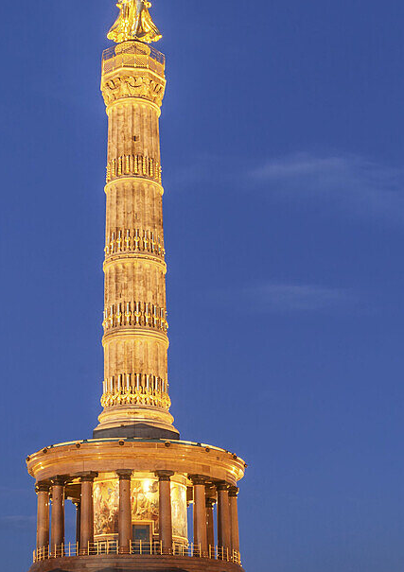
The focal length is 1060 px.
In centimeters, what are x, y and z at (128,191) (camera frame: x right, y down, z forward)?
(-374, -478, 5408)

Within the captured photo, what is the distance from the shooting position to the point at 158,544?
46.6m

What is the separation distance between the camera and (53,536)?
4813cm

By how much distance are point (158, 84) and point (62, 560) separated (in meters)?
25.5

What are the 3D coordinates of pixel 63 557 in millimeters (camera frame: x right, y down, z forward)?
(-6034, 11855, 45876)

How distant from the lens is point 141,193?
54.2m

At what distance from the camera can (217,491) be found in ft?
163

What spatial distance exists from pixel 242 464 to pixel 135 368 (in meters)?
6.88

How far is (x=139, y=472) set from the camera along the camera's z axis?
47.2 m

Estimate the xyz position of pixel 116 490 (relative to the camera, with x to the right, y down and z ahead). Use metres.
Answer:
(-3.84, 9.22, 47.58)

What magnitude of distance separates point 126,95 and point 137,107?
0.87 meters

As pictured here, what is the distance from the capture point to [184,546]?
48532 millimetres

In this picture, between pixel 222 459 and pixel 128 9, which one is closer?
pixel 222 459

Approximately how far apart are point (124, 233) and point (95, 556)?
54.4 ft

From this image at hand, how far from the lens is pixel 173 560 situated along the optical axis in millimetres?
44445

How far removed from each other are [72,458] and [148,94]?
20.2 metres

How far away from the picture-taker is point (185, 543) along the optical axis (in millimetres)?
48632

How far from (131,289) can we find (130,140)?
8320mm

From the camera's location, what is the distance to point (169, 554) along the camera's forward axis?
45287 millimetres

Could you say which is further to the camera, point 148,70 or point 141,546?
point 148,70
